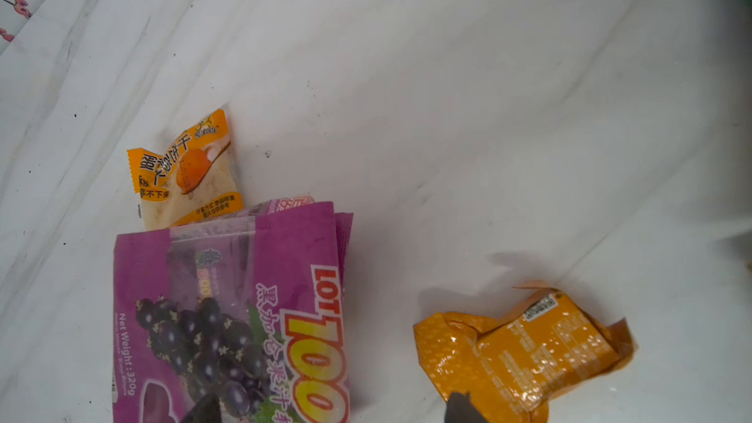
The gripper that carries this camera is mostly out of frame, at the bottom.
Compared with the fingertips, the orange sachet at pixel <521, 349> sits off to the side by 3.2 inches right.
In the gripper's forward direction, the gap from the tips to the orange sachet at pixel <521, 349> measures 1.5 inches.
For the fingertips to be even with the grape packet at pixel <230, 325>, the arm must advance 2.1 inches.
